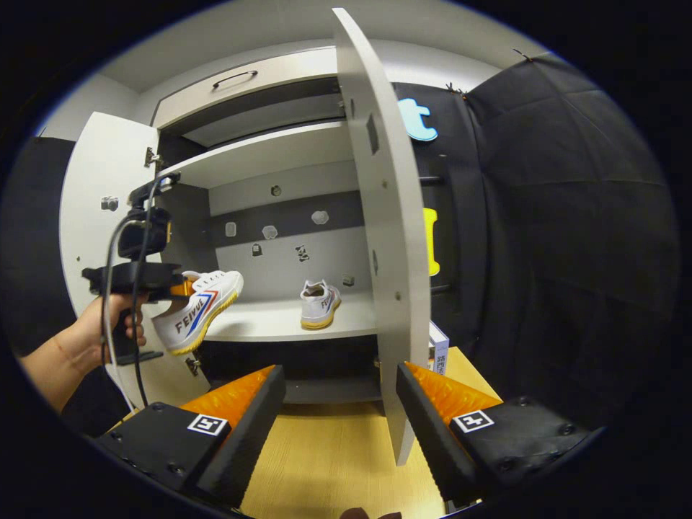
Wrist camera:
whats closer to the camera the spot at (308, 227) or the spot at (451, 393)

The spot at (451, 393)

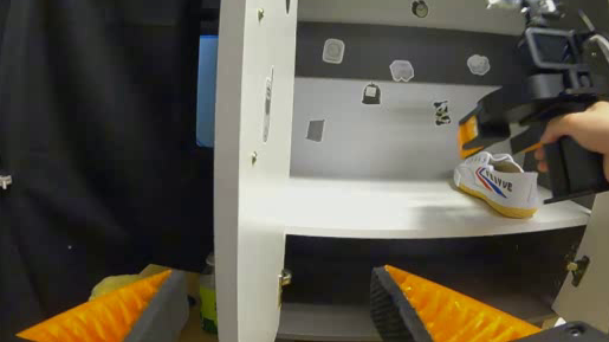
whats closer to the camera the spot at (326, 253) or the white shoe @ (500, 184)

The white shoe @ (500, 184)

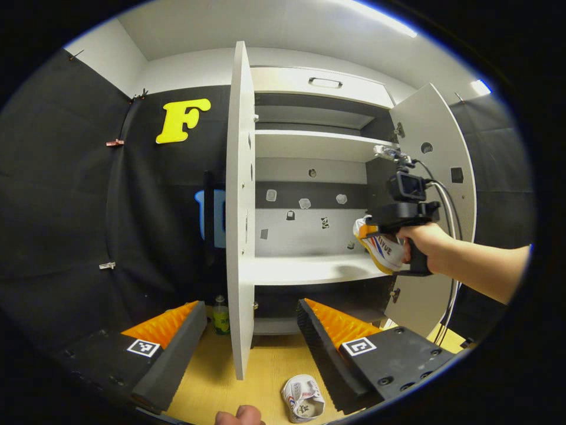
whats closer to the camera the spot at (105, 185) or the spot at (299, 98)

The spot at (299, 98)

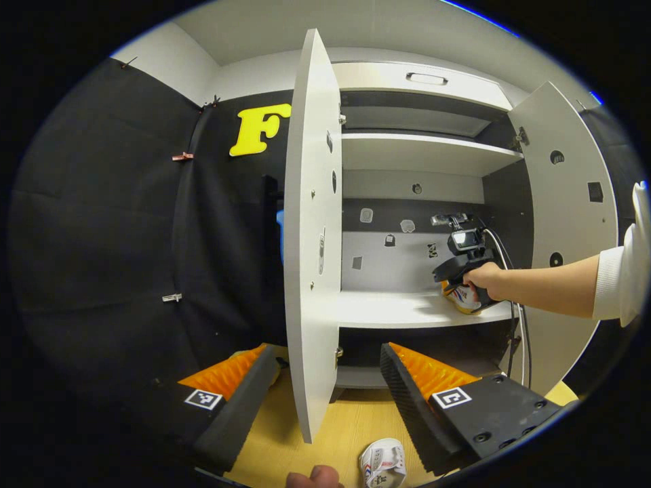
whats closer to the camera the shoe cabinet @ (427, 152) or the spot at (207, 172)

The shoe cabinet @ (427, 152)

